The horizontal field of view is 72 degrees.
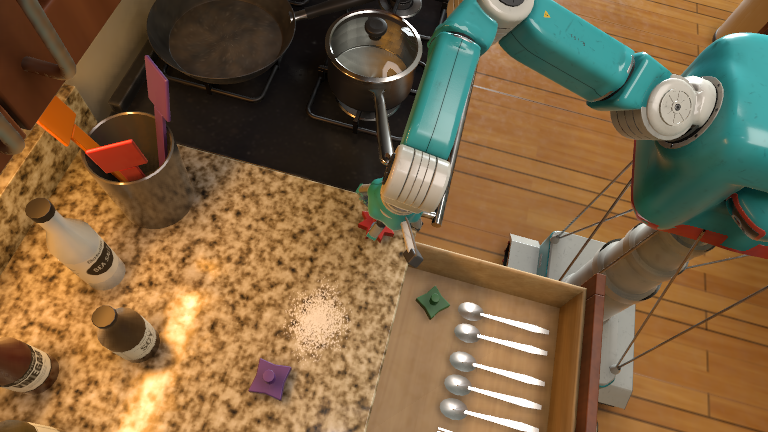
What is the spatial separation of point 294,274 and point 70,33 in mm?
554

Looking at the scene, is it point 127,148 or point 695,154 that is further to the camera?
point 695,154

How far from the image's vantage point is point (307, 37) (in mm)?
1158

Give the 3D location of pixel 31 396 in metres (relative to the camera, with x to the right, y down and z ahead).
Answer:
(-0.510, 0.261, 0.772)

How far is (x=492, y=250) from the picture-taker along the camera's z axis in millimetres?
1959

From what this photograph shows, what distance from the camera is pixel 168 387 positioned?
0.795 m

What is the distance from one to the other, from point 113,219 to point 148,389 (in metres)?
0.297

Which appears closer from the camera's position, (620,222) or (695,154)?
(695,154)

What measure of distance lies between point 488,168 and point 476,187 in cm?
10.5

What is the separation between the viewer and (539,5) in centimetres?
73.2

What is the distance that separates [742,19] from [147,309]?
8.849 ft

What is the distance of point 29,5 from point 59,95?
67.9cm

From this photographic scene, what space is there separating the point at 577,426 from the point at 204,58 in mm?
959

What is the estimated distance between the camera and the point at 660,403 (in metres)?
1.769

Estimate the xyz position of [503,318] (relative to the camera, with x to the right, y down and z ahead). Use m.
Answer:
(0.243, 0.208, 1.085)

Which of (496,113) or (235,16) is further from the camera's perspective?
(496,113)

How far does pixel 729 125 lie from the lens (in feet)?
2.512

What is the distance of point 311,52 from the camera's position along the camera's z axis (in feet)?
3.740

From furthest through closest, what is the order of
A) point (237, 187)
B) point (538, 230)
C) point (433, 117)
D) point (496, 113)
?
point (496, 113) > point (538, 230) > point (237, 187) > point (433, 117)

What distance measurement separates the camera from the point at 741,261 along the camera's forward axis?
204.2 cm

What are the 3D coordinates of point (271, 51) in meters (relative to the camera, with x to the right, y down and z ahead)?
(-0.225, -0.330, 1.070)

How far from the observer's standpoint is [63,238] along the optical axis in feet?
2.316

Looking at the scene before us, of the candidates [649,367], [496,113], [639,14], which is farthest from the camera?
[639,14]
